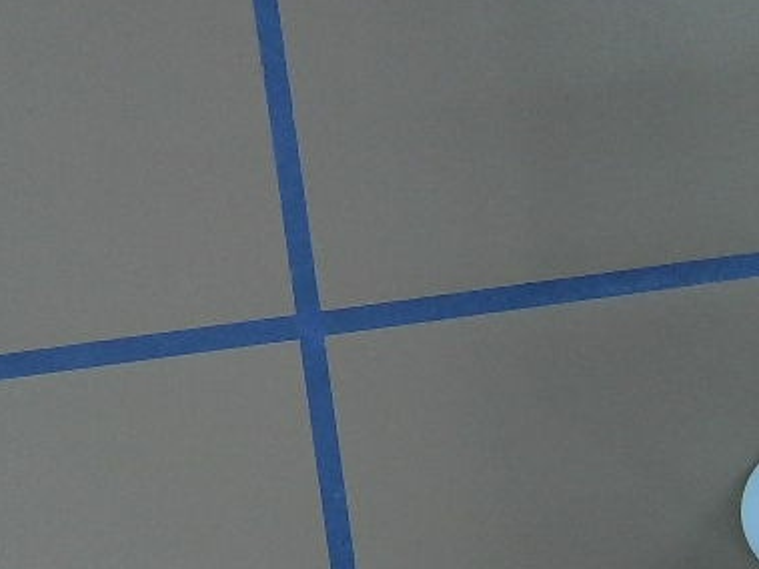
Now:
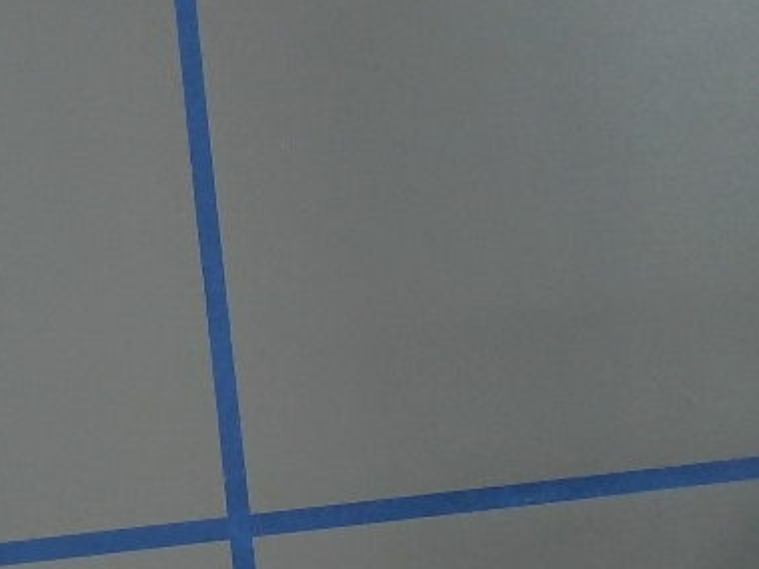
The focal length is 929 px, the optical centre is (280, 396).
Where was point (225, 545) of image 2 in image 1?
[294, 345]
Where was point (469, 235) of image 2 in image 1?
out of view
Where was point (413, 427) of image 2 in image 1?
[499, 211]
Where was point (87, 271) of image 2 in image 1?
[130, 45]
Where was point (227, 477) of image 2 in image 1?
[295, 271]
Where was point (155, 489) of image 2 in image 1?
[216, 286]
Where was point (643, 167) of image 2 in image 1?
out of view
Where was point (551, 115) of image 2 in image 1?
out of view
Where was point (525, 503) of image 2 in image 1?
[624, 292]
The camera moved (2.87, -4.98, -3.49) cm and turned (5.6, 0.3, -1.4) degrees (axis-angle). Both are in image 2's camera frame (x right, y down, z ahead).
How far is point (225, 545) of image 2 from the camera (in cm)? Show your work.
Same point in image 1: (294, 345)
Lens distortion: small
Without the rotation = (294, 345) rotated by (-5.6, -0.3, 1.4) degrees = (289, 436)
Parallax in y = 436 - 545 = -109 px
Pixels from centre = 436 - 396 = 40 px
Depth = (focal length * move down - pixels from centre * move ahead) / parallax = (929 * (-4.98) - 40 * (-3.49)) / (-109) = (-4626.42 - (-139.6)) / (-109) = -4486.82 / (-109) = 41.2 cm
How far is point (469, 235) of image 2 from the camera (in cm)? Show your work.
Same point in image 1: out of view, so can't triangulate
Estimated depth: about 42.7 cm
